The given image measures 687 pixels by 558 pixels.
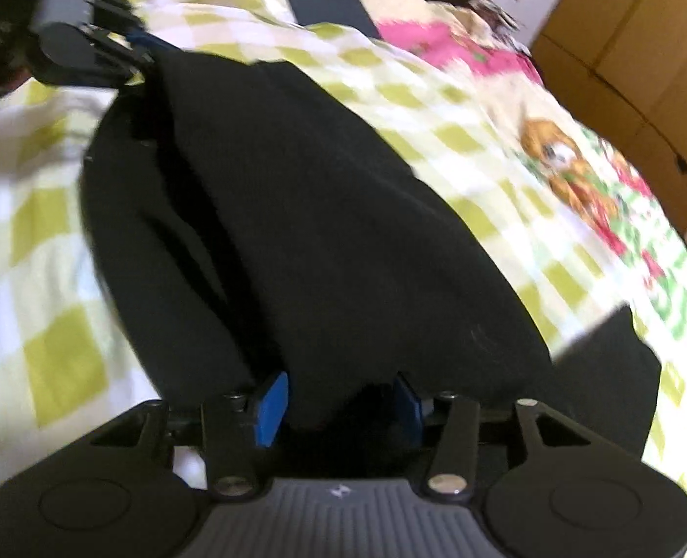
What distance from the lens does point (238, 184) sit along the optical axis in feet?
0.53

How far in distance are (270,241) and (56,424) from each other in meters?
0.13

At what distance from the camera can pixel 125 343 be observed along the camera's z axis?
0.14m

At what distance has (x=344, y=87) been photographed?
377 millimetres

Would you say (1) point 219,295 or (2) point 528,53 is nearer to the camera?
(1) point 219,295

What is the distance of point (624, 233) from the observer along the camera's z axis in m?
0.47

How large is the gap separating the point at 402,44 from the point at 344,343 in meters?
0.70

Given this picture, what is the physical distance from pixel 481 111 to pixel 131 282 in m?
0.49

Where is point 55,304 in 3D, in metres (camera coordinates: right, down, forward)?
(-0.141, 0.011, 0.137)

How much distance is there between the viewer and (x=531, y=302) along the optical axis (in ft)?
0.85

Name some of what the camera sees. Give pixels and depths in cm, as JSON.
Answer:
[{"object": "pants", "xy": [296, 209], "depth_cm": 16.3}]

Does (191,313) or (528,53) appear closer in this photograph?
(191,313)

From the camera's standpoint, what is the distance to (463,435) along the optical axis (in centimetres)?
7.1

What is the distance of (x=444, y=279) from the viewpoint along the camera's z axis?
0.552 feet

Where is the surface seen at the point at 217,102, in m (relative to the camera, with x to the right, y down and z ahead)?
(-0.074, -0.106, 0.191)

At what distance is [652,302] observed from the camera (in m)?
0.37

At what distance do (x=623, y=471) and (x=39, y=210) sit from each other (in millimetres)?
278

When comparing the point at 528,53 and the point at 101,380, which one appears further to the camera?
the point at 528,53
